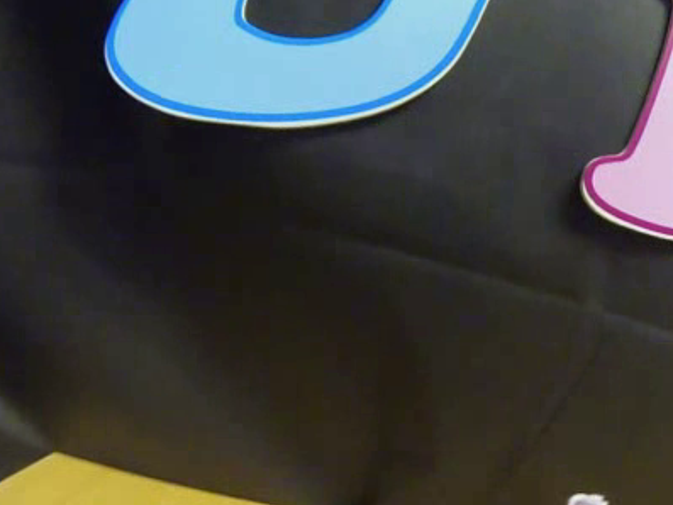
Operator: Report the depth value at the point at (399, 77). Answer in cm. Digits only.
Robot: 37.0
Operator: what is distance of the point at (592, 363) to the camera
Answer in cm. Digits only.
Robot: 37.1
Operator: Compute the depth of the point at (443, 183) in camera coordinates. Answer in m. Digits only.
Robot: 0.376
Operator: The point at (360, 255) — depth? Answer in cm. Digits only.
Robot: 38.7
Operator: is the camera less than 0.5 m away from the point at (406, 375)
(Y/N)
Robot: Y
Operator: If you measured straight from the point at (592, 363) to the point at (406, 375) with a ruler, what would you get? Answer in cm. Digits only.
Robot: 14.4
